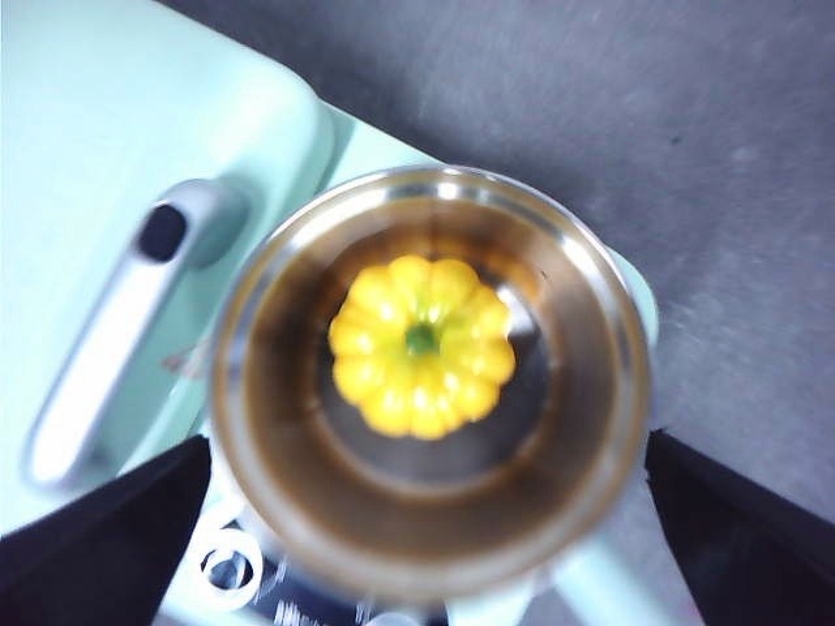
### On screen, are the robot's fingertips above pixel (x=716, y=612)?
Yes.

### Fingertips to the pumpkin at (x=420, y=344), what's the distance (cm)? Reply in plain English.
The distance from the fingertips to the pumpkin at (x=420, y=344) is 11 centimeters.

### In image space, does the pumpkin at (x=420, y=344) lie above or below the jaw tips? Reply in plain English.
In the frame, the pumpkin at (x=420, y=344) is above the jaw tips.

